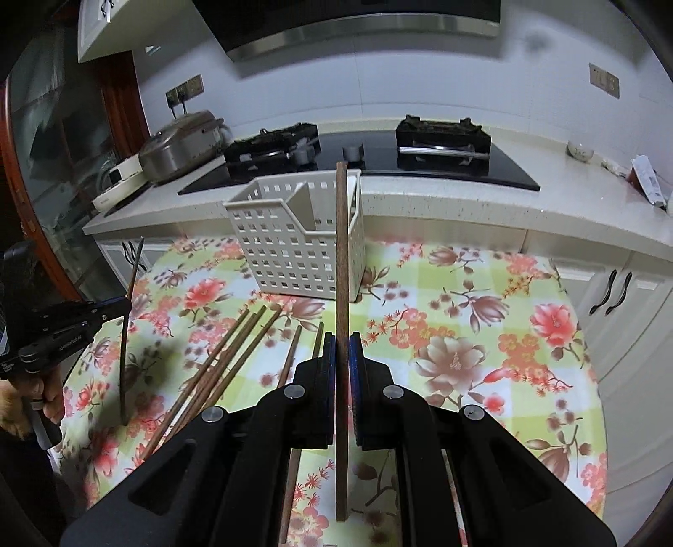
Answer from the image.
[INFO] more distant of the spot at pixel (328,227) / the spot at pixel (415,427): spot at pixel (328,227)
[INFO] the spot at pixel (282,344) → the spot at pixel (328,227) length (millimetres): 166
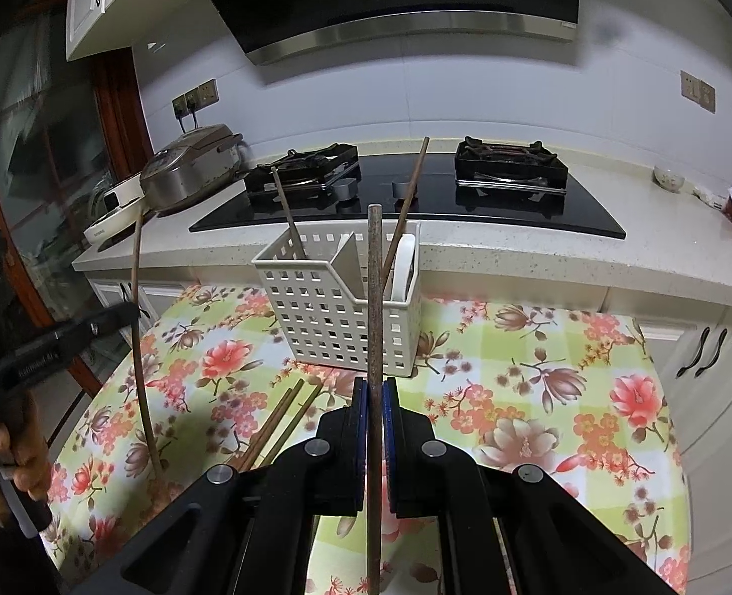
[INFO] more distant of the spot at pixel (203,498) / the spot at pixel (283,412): spot at pixel (283,412)
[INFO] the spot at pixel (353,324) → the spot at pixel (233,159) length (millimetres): 856
